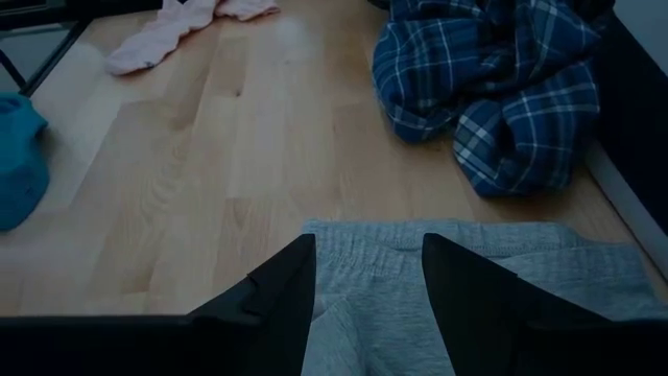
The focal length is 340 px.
### Closer to the jaws, the pale pink-white garment seen at (182, 19) or is it the grey garment seen at (374, 337)? Answer in a sentence.
Closest is the grey garment.

### gap between jaw tips and the plaid shirt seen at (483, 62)? Tell me briefly.
About 186 mm.

